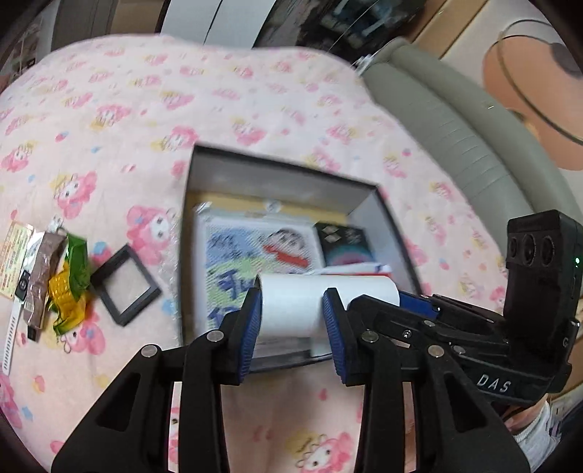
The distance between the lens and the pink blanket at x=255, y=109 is 511 mm.
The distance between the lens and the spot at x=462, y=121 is 639 mm.
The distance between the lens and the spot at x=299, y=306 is 122 mm.
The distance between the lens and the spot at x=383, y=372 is 59 mm.
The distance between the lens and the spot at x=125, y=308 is 189 mm.
